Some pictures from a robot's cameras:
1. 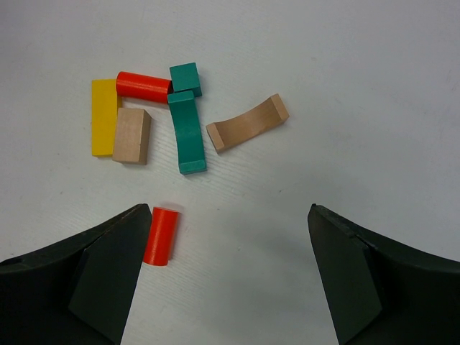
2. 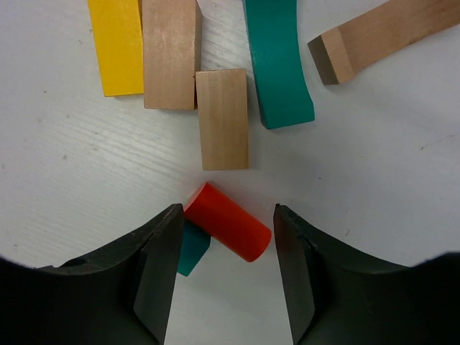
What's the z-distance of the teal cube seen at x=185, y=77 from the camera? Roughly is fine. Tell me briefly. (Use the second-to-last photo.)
I'd say 26cm.
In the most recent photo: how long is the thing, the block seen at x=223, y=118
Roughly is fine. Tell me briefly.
I'd put the block seen at x=223, y=118 at 5cm.
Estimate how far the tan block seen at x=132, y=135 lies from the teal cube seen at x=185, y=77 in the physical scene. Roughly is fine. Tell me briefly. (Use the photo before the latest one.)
Around 7cm.
